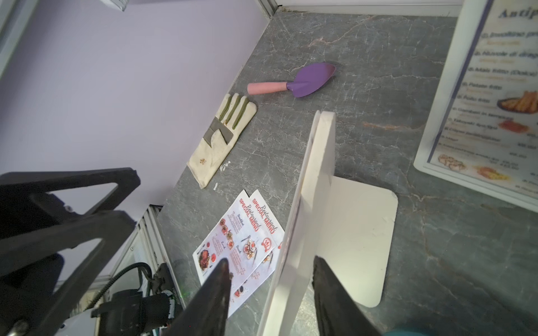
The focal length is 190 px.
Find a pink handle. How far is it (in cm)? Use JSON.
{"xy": [269, 86], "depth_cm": 44.0}
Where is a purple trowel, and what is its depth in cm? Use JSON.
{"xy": [312, 76], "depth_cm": 39.3}
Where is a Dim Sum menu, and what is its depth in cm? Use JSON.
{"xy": [486, 141], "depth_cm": 17.5}
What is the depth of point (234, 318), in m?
0.351
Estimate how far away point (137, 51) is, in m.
0.441
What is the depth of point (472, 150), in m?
0.189
